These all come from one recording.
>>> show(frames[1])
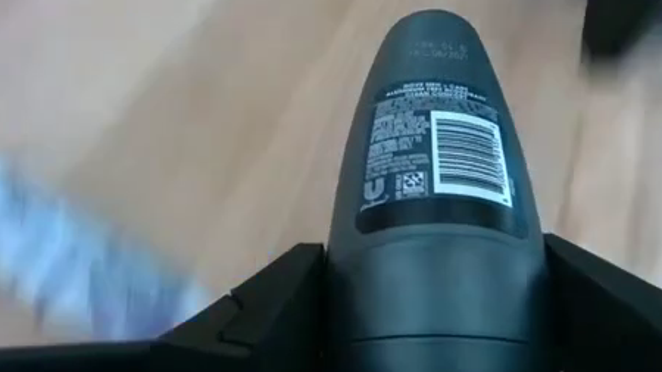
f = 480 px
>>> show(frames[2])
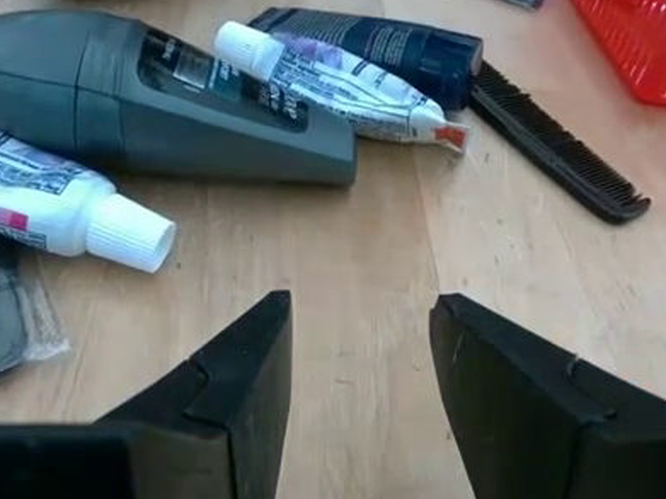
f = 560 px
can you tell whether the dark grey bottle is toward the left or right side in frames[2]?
left
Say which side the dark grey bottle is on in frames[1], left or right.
right
